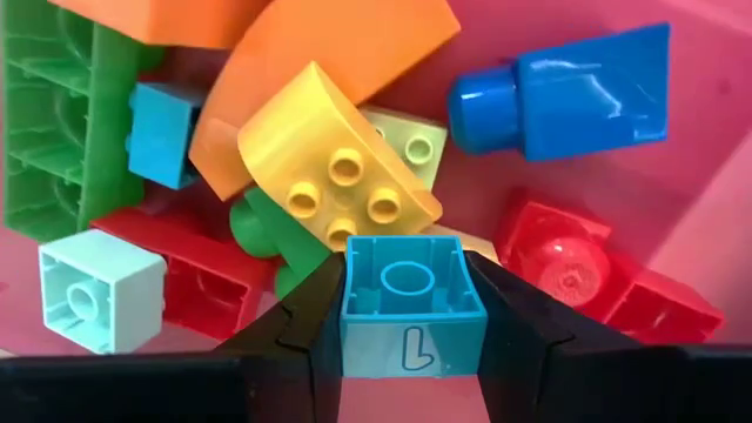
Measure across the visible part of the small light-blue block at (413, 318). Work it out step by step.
True size ~ 3.4 cm
Edges: (413, 236), (413, 376)
Size in pixels = 376 - 236 = 140 px
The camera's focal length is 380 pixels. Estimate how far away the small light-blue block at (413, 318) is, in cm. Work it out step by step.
Distance = focal length * true size / size in pixels = 380 * 3.4 / 140 = 9.2 cm
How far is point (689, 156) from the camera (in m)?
0.137
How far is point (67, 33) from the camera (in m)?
0.130
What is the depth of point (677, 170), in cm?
13.9
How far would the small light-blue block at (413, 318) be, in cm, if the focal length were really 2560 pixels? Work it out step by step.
Distance = focal length * true size / size in pixels = 2560 * 3.4 / 140 = 62.2 cm
